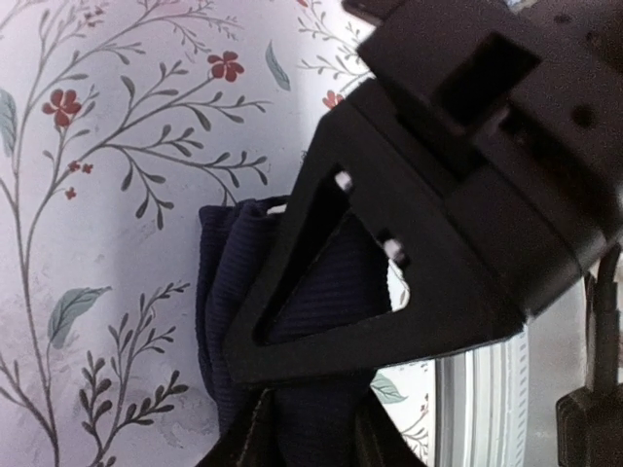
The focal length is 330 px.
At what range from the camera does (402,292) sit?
0.551ft

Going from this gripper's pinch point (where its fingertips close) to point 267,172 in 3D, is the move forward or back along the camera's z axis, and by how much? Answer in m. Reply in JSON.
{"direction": "forward", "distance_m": 0.042}

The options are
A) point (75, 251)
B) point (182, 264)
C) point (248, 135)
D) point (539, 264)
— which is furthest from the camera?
point (248, 135)

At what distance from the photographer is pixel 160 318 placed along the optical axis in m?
0.099

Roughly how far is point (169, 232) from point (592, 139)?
0.375ft

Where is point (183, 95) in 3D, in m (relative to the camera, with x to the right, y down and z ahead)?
(-0.050, -0.054, 0.120)

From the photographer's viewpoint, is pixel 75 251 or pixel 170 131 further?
pixel 170 131

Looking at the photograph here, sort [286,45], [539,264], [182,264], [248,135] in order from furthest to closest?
[286,45] → [248,135] → [182,264] → [539,264]

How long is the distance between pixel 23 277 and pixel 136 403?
0.177 feet

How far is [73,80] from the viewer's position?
0.309ft

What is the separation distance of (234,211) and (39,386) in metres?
0.091

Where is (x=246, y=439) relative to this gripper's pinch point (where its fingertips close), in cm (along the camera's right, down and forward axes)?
(-1.5, -0.2, -2.7)

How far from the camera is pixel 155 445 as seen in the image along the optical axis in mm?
87

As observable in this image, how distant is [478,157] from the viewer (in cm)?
4.8

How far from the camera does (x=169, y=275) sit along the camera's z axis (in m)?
0.104

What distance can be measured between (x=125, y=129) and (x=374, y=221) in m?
0.095

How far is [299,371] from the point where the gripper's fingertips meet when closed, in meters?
0.026

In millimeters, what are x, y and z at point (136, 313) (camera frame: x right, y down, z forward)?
(-56, 27, 95)

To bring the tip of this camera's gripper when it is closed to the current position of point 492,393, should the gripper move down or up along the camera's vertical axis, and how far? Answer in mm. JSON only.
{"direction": "down", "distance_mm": 74}

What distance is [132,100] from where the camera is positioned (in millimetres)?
108

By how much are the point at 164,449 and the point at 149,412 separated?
0.58 inches

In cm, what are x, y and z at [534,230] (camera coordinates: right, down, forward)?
(3.2, 0.0, 4.0)

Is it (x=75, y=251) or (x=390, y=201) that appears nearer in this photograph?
(x=390, y=201)

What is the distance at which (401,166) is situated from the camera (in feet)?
0.200

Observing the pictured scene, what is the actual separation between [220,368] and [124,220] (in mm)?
58

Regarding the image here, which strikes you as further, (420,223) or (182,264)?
(182,264)

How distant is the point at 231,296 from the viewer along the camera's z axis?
0.316 ft
